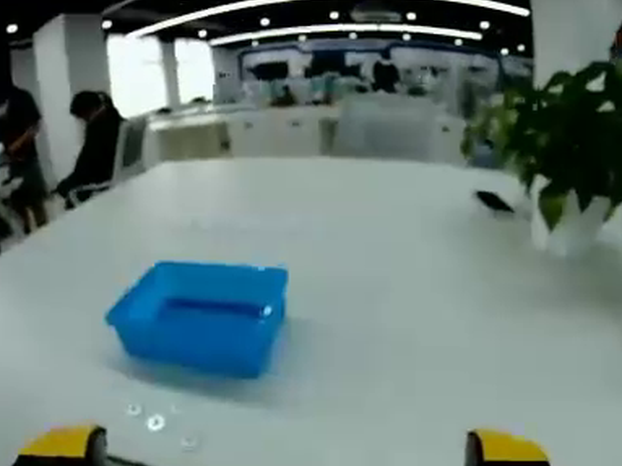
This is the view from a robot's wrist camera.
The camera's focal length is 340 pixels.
**Could you estimate how far point (348, 171) is from the camera (m)? Round it. Digits only.**
0.9

**Order point (288, 101) and point (272, 244) by distance to the camera: which is closest?**
point (272, 244)

**Would you say point (51, 207) or point (497, 62) is farther from the camera?**
point (497, 62)

**From where this photo was taken, how far away is point (130, 36) (m)? Round it. Digits only.**
3.9

